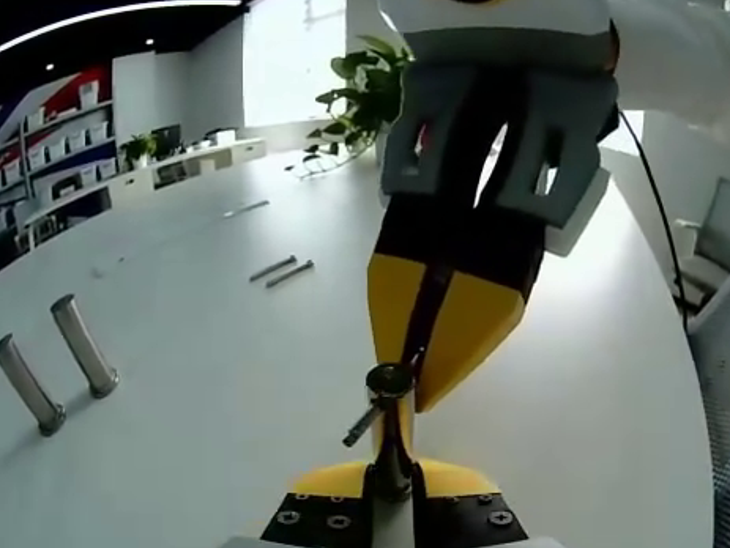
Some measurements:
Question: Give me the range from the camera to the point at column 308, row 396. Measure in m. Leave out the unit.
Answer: 0.160

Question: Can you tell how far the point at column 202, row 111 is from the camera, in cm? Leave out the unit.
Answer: 422.3

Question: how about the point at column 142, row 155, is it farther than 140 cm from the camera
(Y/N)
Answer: Y.

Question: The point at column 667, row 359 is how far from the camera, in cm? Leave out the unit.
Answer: 16.0

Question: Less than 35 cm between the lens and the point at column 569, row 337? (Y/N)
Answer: Y.

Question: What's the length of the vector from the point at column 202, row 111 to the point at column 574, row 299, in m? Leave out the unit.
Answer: 5.424

